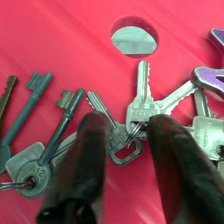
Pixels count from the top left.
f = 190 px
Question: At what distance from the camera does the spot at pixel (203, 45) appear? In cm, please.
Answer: I'd estimate 12 cm.

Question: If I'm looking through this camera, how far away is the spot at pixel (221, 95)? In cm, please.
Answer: Its depth is about 10 cm.

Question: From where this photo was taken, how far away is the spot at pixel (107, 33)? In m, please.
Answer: Approximately 0.13 m.

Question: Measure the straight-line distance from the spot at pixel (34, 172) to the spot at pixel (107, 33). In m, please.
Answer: I'd say 0.10 m.

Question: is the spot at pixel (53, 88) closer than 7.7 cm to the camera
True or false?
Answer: False.

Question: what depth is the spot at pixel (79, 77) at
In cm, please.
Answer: Roughly 12 cm from the viewpoint.

